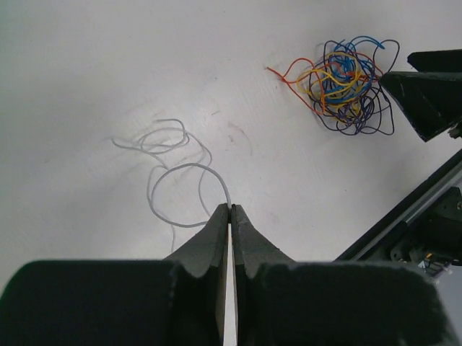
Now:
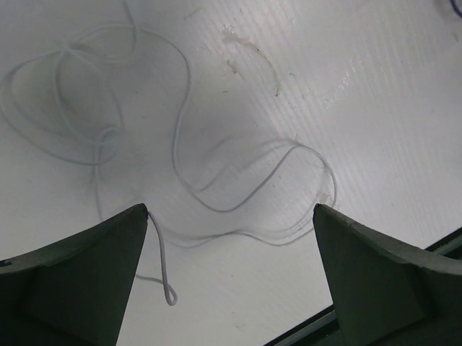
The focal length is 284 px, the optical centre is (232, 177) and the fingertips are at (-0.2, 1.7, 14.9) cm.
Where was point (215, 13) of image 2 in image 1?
[225, 114]
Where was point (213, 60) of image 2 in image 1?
[223, 134]
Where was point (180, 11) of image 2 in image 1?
[210, 111]
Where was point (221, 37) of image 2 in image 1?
[227, 124]
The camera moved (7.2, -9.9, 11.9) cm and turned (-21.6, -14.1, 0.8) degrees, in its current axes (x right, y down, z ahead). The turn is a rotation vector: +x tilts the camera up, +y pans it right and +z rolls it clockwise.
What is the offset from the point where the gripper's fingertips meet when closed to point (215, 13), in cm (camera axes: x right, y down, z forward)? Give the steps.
Same point in image 1: (225, 114)
Lens distortion: small
With the camera's turn undone = (225, 114) rotated by (21.6, 14.1, -0.8) degrees = (300, -20)
Shift in x = 300 − 215 = 85 px
Pixels from centre = 300 − 232 = 68 px
Depth = (focal length × move right − pixels from centre × move ahead) / shift = (284 × 7.2 − 68 × 11.9) / 85 = (2044.8 − 809.2) / 85 = 1235.6 / 85 = 14.5 cm
Right of the camera = (x − centre x) × depth / focal length = (215 − 232) × 14.5 / 284 = -0.9 cm
Down from the camera = (y − centre y) × depth / focal length = (13 − 177) × 14.5 / 284 = -8.4 cm
Offset = (right, down, depth) − fingertips = (-0.9, -8.4, 14.5) − (-0.2, 1.7, 14.9) = (-0.7, -10.1, -0.4) cm
Is that point where the fingertips would close? no
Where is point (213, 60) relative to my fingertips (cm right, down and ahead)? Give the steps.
Same point in image 1: (223, 134)
Lens distortion: small
With the camera's turn undone = (223, 134) rotated by (21.6, 14.1, -0.8) degrees = (297, 8)
Shift in x = 297 − 213 = 84 px
Pixels from centre = 297 − 232 = 65 px
Depth = (focal length × move right − pixels from centre × move ahead) / shift = (284 × 7.2 − 65 × 11.9) / 84 = (2044.8 − 773.5) / 84 = 1271.3 / 84 = 15.1 cm
Right of the camera = (x − centre x) × depth / focal length = (213 − 232) × 15.1 / 284 = -1.0 cm
Down from the camera = (y − centre y) × depth / focal length = (60 − 177) × 15.1 / 284 = -6.2 cm
Offset = (right, down, depth) − fingertips = (-1.0, -6.2, 15.1) − (-0.2, 1.7, 14.9) = (-0.8, -7.9, 0.2) cm
Is that point where the fingertips would close? no
